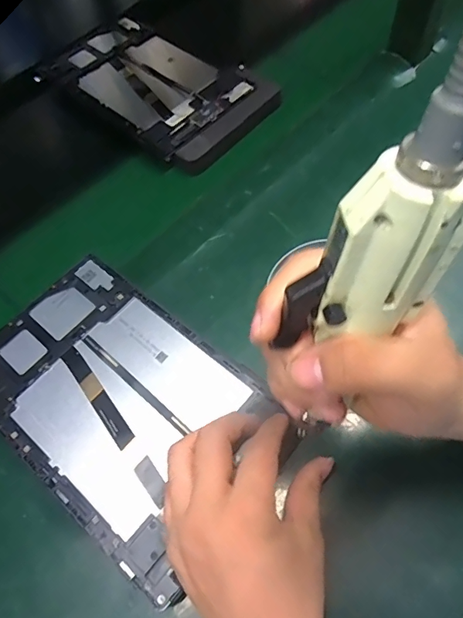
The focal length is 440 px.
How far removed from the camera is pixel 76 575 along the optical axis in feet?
0.990

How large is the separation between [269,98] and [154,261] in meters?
0.249

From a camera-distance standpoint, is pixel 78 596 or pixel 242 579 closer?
pixel 242 579

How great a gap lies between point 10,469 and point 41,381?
0.237 feet

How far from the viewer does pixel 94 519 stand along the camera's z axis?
0.296m

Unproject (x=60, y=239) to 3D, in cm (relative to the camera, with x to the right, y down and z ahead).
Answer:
(-18.0, -7.3, 46.4)

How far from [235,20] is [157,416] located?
39.39 inches

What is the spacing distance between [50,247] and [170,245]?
0.445ft

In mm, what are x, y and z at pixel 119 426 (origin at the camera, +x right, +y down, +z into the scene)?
(-82, 87, 324)

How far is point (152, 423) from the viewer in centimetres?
32.4

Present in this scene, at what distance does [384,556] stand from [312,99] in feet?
1.520

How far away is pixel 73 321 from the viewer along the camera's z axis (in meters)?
0.367

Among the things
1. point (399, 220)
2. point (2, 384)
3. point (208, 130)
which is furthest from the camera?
point (208, 130)

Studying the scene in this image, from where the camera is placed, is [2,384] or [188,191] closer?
[2,384]

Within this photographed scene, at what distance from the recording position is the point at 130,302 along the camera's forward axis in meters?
0.374

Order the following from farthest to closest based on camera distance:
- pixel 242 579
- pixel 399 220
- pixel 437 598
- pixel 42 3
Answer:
pixel 42 3 > pixel 437 598 > pixel 242 579 > pixel 399 220

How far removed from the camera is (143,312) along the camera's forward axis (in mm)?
369

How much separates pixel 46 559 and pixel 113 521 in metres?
0.061

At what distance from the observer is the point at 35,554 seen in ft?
1.014

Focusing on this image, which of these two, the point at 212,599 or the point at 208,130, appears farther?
the point at 208,130

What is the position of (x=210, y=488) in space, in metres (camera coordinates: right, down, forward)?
(-0.012, 0.101, 0.248)

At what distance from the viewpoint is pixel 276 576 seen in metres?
0.226

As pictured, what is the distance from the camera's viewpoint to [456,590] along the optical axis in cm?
28.1
